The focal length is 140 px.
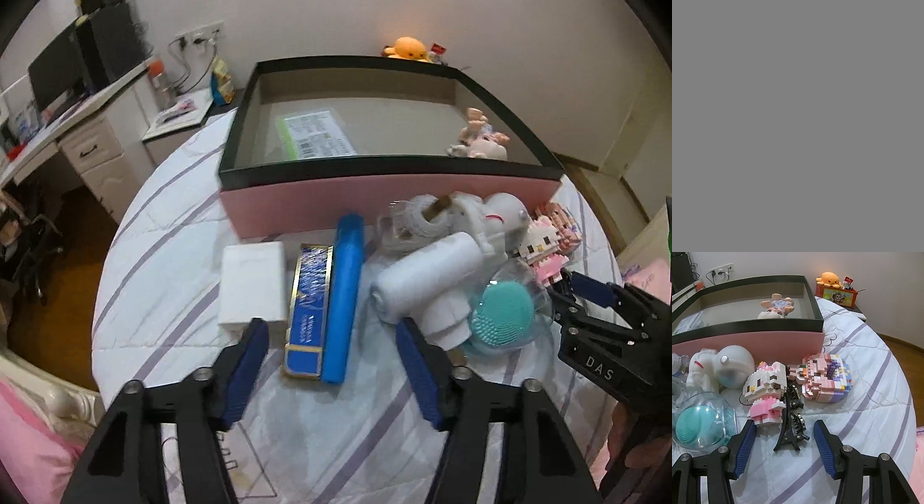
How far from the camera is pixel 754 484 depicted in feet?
0.264

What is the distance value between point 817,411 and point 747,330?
3.99 inches

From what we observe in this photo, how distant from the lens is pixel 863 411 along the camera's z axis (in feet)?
0.412

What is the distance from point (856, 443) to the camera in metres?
0.105

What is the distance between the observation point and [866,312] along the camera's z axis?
3.997 feet

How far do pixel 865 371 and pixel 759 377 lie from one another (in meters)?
0.126

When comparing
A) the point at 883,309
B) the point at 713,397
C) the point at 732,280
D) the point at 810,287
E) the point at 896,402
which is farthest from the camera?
the point at 883,309

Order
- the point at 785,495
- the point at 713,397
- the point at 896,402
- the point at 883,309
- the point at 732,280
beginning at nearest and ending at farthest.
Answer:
1. the point at 785,495
2. the point at 713,397
3. the point at 896,402
4. the point at 732,280
5. the point at 883,309

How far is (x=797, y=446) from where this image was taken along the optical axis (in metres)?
0.101

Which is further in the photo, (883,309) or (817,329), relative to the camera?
(883,309)

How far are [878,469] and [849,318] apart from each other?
0.251 meters

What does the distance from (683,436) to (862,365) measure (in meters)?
0.211

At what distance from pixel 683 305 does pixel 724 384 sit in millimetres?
266

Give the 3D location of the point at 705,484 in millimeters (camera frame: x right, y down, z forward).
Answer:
(-81, 95, 71)

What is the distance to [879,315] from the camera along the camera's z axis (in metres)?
1.214

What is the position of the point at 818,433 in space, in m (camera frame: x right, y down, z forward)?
(0.017, 0.043, 0.101)

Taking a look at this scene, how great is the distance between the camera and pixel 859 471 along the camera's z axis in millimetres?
53

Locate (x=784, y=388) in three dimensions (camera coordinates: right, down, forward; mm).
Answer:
(-11, 8, 110)

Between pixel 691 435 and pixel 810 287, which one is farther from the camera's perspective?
pixel 810 287

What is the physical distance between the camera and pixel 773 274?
93.1 cm

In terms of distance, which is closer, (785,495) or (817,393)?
(785,495)

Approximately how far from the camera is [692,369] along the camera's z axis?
99 millimetres

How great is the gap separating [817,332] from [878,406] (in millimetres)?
100
